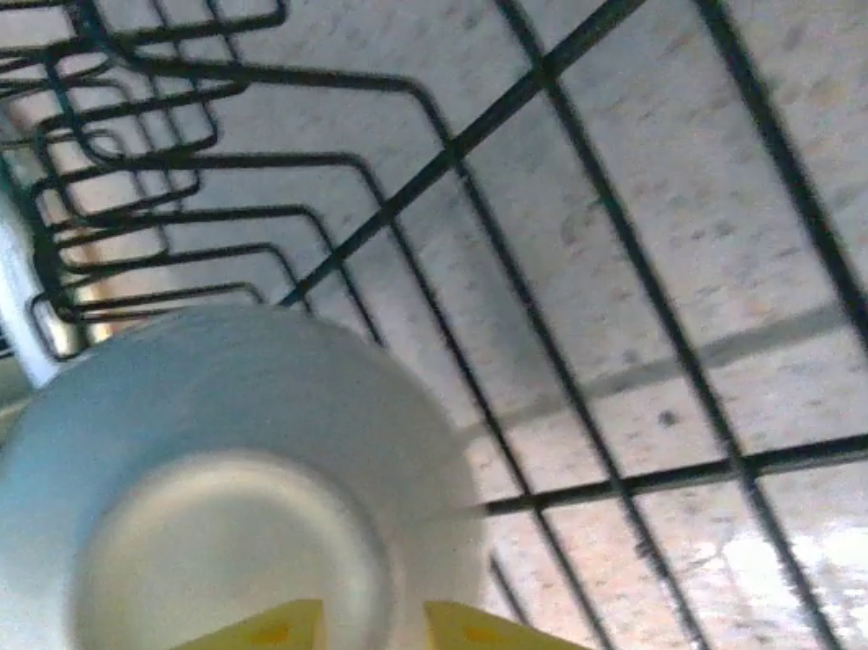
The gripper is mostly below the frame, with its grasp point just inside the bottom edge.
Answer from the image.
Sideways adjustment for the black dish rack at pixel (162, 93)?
8.5 centimeters left
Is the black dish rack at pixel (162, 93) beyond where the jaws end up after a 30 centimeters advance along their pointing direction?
no
